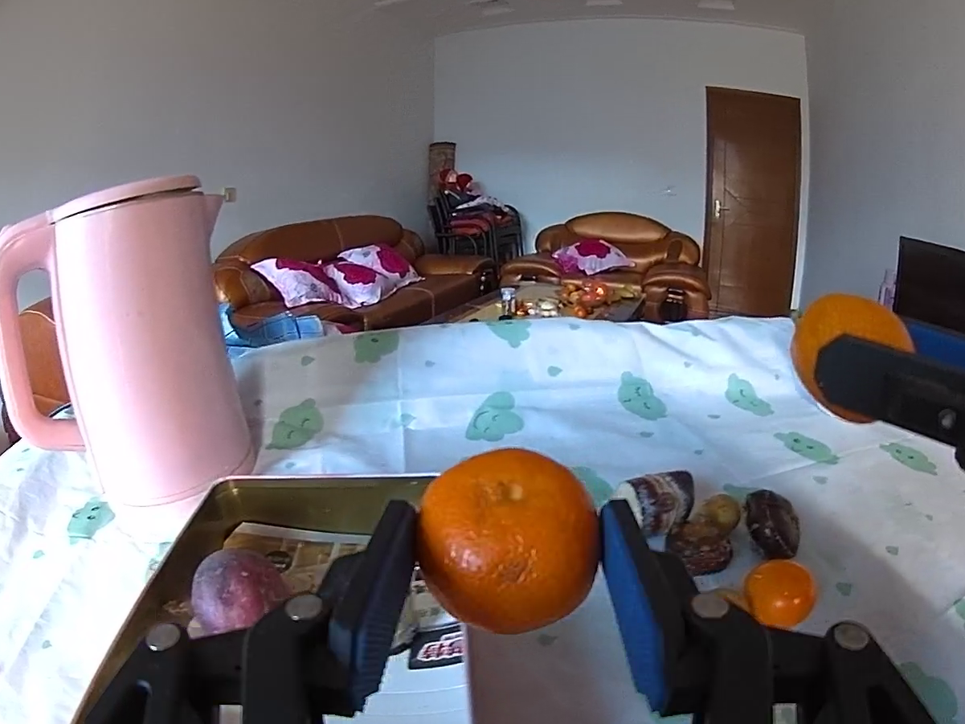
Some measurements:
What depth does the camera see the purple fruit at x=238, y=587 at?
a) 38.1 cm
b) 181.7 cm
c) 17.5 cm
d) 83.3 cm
c)
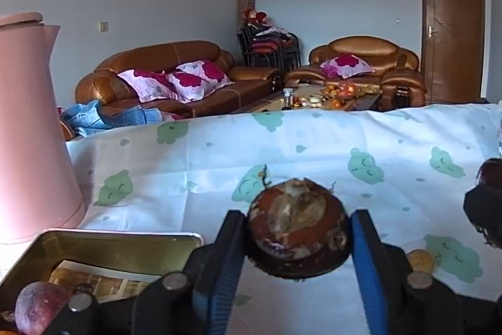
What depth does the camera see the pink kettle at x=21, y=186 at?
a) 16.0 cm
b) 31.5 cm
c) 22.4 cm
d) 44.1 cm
c)
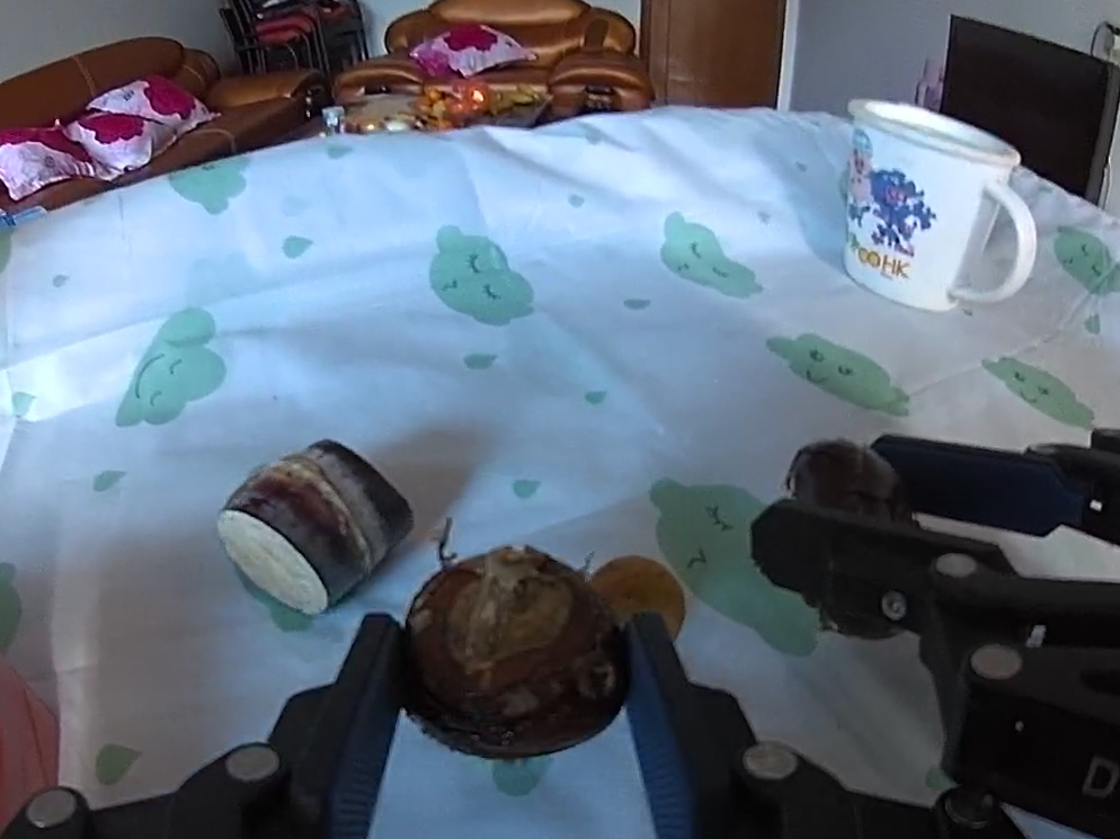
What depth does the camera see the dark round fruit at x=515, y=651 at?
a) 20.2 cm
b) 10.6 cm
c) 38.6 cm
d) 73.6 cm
b)
